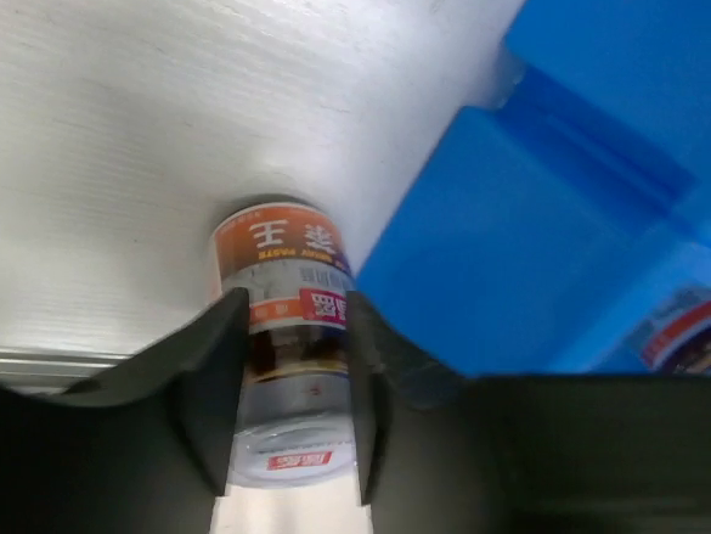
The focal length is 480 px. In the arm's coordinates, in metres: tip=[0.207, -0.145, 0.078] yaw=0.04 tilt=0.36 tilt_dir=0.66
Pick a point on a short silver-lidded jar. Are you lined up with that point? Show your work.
Short silver-lidded jar: pixel (280, 242)
Where the gripper would land: (291, 289)
Error right in the image: about 0.002 m
Error up in the image: about 0.000 m
Image right, in the arm's axes = (cos(yaw), sin(yaw)) = (cos(0.04), sin(0.04)) = (0.999, 0.040)
Image up, in the arm's axes = (-sin(yaw), cos(yaw)) = (-0.040, 0.999)
Move = error right * image right + error up * image up = 0.002 * (0.999, 0.040) + 0.000 * (-0.040, 0.999) = (0.002, 0.000) m
Target = tip + move = (0.207, -0.145) + (0.002, 0.000) = (0.209, -0.145) m
Distance to move = sqrt(0.002^2 + 0.000^2) = 0.002 m
Lined up (within 0.02 m)? 0.002 < 0.02, so yes
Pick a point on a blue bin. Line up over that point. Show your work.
Blue bin: pixel (565, 242)
Where the gripper would land: (291, 289)
Error right in the image: about 0.081 m
Error up in the image: about 0.017 m
Image right, in the arm's axes = (cos(yaw), sin(yaw)) = (cos(0.04), sin(0.04)) = (0.999, 0.040)
Image up, in the arm's axes = (-sin(yaw), cos(yaw)) = (-0.040, 0.999)
Move = error right * image right + error up * image up = 0.081 * (0.999, 0.040) + 0.017 * (-0.040, 0.999) = (0.080, 0.020) m
Target = tip + move = (0.207, -0.145) + (0.080, 0.020) = (0.287, -0.125) m
Distance to move = sqrt(0.080^2 + 0.020^2) = 0.082 m
Lined up already (within 0.02 m)? 0.082 >= 0.02, so no
